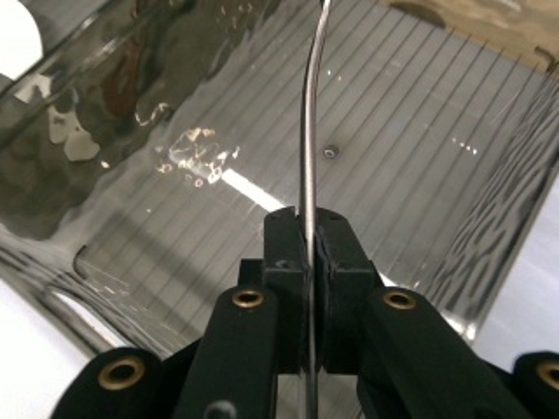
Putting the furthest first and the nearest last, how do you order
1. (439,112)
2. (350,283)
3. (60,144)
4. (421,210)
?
(439,112) → (421,210) → (60,144) → (350,283)

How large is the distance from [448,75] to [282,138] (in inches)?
3.98

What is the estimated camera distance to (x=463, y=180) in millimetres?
192

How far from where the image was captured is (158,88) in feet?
0.63

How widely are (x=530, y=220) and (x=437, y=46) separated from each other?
0.502 ft

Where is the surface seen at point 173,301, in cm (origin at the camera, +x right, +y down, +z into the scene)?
(-5.0, 4.3, 17.8)

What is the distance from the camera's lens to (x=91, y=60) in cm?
15.2

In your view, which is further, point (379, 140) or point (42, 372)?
point (379, 140)

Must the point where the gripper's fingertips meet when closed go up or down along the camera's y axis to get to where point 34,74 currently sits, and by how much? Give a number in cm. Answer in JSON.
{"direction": "up", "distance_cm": 5.6}

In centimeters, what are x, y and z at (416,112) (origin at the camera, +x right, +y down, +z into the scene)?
(7.4, -5.3, 20.9)

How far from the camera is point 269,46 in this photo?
23.1 cm

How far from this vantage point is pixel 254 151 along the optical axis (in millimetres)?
204

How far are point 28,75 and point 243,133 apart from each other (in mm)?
104

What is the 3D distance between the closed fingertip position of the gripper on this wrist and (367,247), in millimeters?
79

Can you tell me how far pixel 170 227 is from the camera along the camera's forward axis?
19.2 centimetres

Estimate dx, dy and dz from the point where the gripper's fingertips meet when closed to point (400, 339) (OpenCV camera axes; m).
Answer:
(0.015, 0.014, -0.052)

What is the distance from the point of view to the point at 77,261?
18.7 centimetres

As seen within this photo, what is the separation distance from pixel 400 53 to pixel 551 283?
0.472 feet

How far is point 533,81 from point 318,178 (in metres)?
0.13

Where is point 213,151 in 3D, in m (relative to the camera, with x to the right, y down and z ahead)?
(-0.036, -0.032, 0.206)

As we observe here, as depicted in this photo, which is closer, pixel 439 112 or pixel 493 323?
pixel 493 323

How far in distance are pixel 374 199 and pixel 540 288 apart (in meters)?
0.08

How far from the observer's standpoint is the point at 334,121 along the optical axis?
0.686 ft

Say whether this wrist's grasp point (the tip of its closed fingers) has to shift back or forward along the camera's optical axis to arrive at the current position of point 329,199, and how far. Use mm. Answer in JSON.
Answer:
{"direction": "forward", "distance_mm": 79}

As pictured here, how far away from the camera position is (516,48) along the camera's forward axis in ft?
0.72

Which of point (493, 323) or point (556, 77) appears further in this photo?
point (556, 77)

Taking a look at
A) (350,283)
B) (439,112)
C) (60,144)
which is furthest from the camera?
(439,112)
